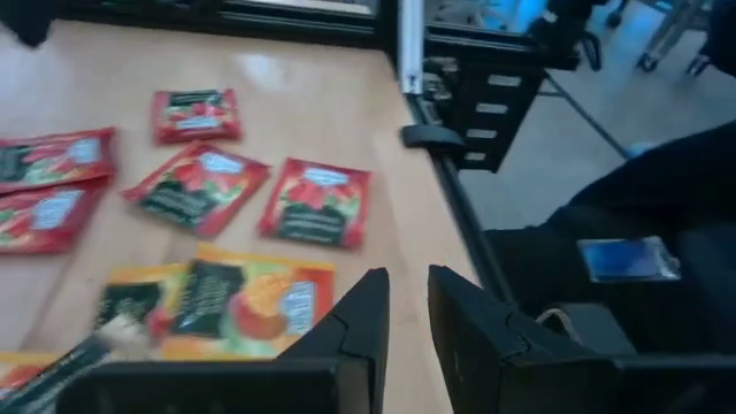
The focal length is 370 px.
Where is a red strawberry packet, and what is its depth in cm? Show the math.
Location: (315, 212)
Edge pixels: (272, 195), (366, 211)
Apparent span = sqrt((366 - 272)^2 + (211 - 195)^2) = 95 px
Real span: about 6.5 cm
Depth = focal length * real span / apparent span = 370 * 6.5 / 95 = 25.3 cm
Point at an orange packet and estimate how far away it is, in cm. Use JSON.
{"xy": [257, 298], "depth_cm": 18.9}
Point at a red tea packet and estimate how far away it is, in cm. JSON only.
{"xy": [196, 114], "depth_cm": 30.0}
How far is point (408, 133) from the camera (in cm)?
32.6
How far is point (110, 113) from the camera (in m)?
0.294
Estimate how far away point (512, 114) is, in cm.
54.6
